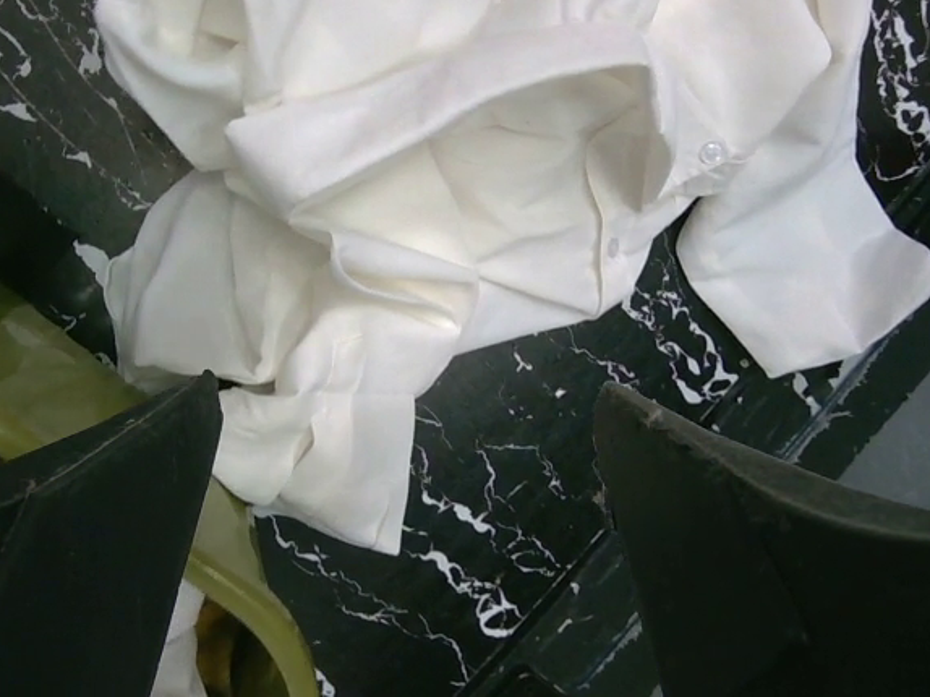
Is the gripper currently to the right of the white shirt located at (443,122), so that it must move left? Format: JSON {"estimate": false}
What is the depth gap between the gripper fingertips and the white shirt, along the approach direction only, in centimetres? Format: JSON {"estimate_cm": 11.8}
